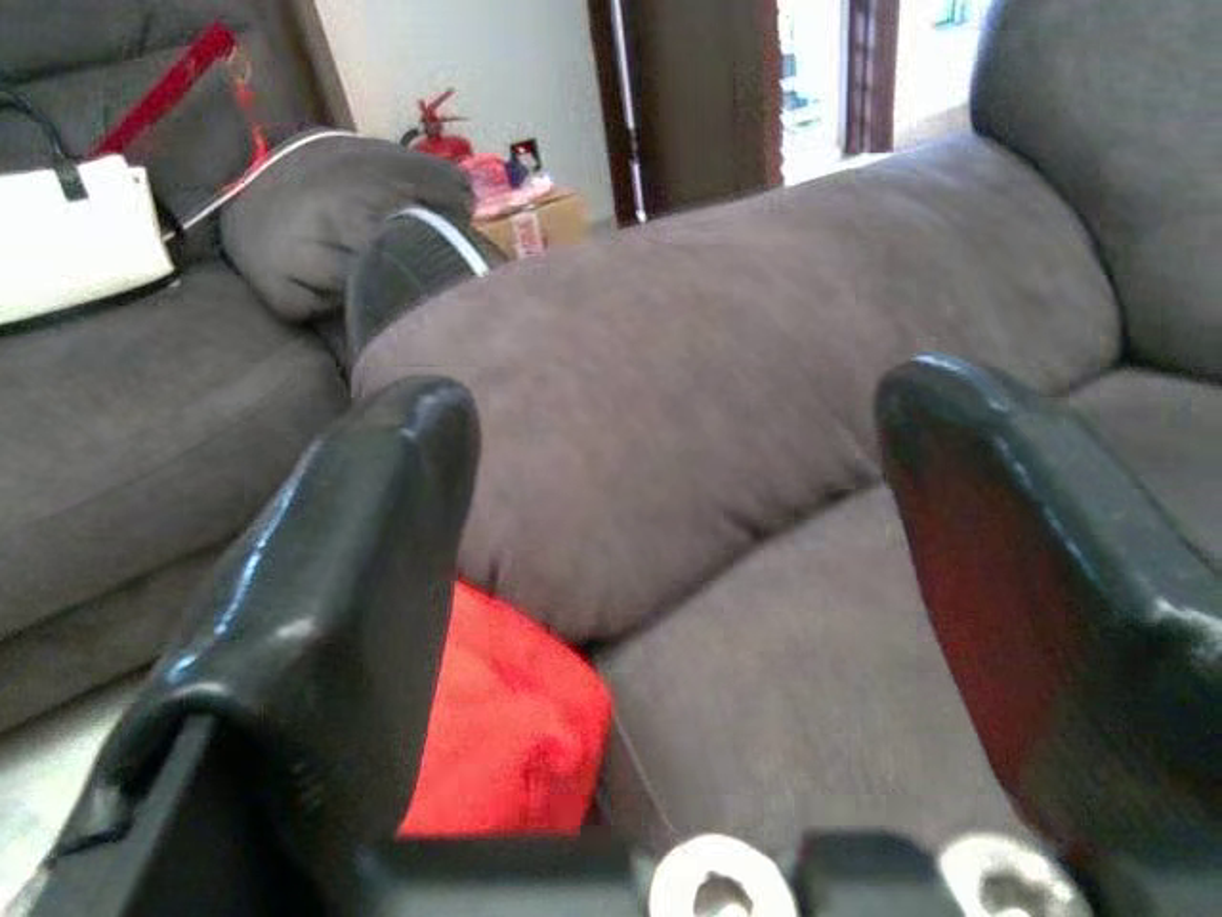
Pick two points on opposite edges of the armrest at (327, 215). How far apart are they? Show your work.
True size ≈ 26.6 cm
Opposite edges: (244, 272), (421, 153)
Size in the image = √((421 − 244)² + (272 − 153)²) = 213 px
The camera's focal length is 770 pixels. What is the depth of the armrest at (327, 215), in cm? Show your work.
Distance = focal length × true size ÷ size in the image = 770 × 26.6 ÷ 213 = 96.2 cm
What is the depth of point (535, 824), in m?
0.325
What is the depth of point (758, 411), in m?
0.460
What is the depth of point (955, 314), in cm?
52.8
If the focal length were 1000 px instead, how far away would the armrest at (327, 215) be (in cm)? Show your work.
Distance = focal length × true size ÷ size in the image = 1000 × 26.6 ÷ 213 = 124.9 cm
